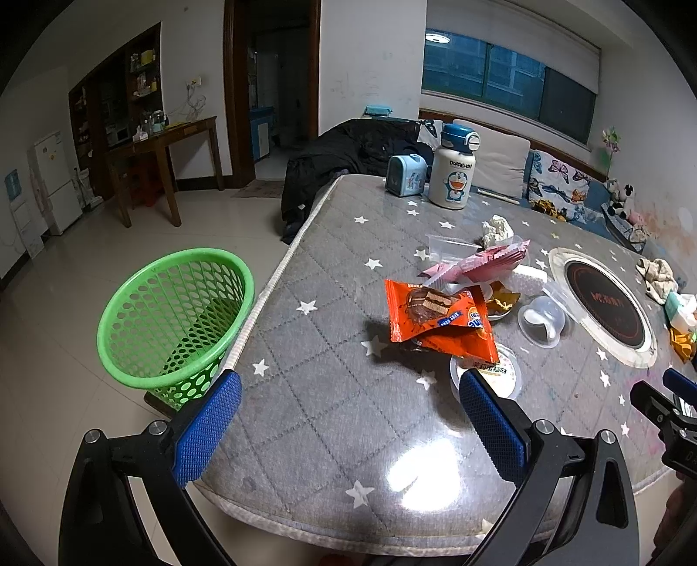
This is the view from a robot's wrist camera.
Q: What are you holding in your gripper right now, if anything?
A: Nothing, the jaws are empty.
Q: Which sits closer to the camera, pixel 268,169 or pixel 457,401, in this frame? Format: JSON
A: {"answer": "pixel 457,401"}
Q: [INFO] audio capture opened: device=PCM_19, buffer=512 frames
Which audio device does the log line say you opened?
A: PCM_19
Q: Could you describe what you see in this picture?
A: A living room with a star-patterned table holding wrappers, plastic cups and a blue and white bottle, with a green basket on the left and a sofa under a window behind.
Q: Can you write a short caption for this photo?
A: Snack wrappers and plastic cups clutter a grey, star-patterned table beside a green basket in a living room.
